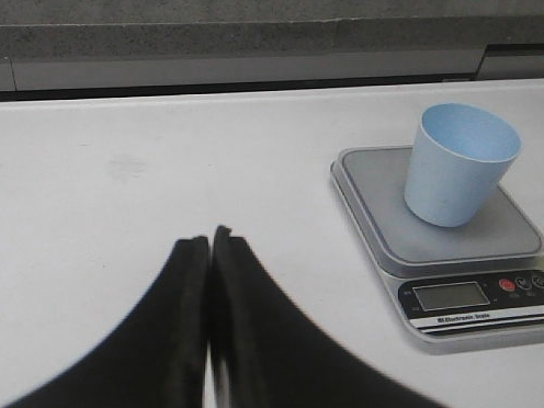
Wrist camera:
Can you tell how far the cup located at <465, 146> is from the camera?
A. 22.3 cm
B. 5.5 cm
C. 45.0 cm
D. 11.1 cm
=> C. 45.0 cm
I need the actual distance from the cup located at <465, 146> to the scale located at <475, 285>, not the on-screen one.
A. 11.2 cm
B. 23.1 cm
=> A. 11.2 cm
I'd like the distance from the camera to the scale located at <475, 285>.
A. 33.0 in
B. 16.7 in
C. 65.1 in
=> B. 16.7 in
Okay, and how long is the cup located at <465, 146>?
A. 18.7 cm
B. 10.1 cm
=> B. 10.1 cm
